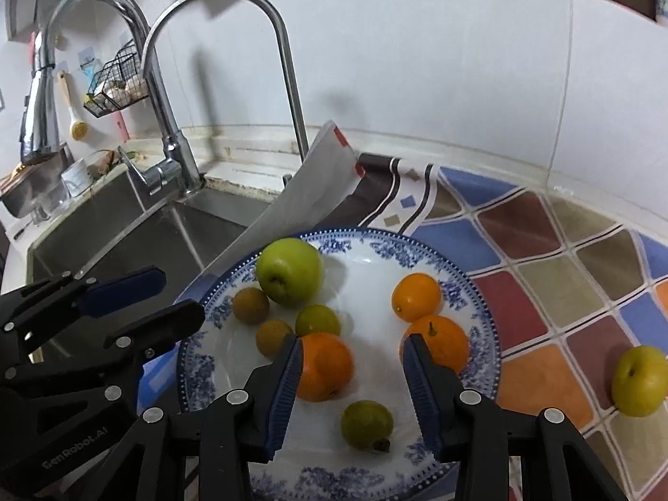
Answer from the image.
Width-wise, the big green apple comes in at 5 centimeters.
As the crow flies, the white sheet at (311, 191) to the patterned cloth at (564, 268) is 25 centimeters.
Of the two, the patterned cloth and the blue-and-white plate, the one nearest the camera is the blue-and-white plate.
Measured from the camera, the big green apple is 19 centimeters away.
